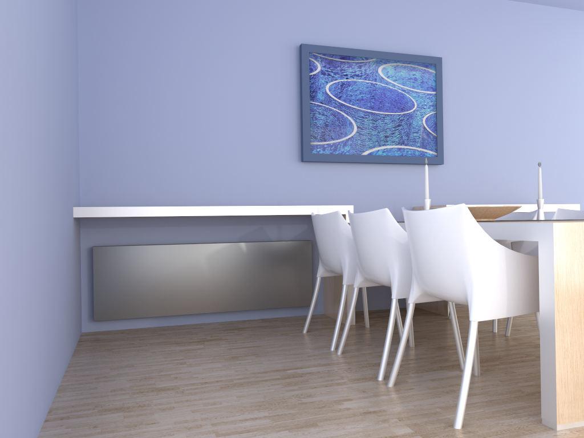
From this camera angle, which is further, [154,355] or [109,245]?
[109,245]

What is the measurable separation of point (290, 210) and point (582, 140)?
318 cm

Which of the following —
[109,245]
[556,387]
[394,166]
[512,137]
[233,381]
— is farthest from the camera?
[512,137]

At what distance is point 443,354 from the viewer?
2.75 meters

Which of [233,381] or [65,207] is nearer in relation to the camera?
[233,381]

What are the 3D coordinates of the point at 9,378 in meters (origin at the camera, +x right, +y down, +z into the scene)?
(-0.76, 0.43, 1.37)

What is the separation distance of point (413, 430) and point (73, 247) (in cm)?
218

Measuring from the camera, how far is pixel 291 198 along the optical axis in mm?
3913

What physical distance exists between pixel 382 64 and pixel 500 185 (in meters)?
1.53

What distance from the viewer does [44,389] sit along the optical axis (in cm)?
192

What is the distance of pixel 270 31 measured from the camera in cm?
387

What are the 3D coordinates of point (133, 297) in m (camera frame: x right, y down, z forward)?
(-1.09, 0.54, 3.47)

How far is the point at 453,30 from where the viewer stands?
438 centimetres

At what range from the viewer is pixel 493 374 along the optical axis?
93.8 inches

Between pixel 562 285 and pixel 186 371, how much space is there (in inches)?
67.9

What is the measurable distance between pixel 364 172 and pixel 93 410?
9.06ft

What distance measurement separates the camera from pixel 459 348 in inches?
97.2

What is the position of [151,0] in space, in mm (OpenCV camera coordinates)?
(-1001, -1558, 3603)

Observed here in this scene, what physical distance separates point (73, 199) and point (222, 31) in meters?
1.67

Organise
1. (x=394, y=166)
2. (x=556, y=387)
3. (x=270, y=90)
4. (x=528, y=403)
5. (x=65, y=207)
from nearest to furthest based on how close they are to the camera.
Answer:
(x=556, y=387)
(x=528, y=403)
(x=65, y=207)
(x=270, y=90)
(x=394, y=166)

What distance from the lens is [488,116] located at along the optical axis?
448 cm

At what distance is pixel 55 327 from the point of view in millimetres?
2208

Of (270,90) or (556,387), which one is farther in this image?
(270,90)
